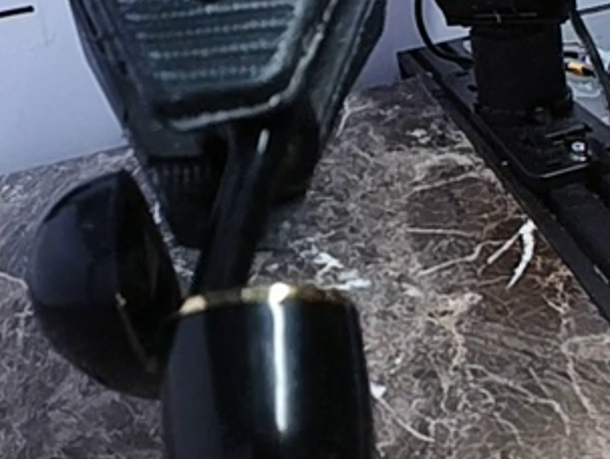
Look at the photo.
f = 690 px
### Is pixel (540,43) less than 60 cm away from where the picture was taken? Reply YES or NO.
YES.

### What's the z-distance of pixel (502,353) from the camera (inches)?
Roughly 10.8 in.

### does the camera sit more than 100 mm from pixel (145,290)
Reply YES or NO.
NO.

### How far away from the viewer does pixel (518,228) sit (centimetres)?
Roughly 34.8 cm.

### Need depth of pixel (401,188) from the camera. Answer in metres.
Roughly 0.417 m.

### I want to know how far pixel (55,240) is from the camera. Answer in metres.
Roughly 0.071 m.

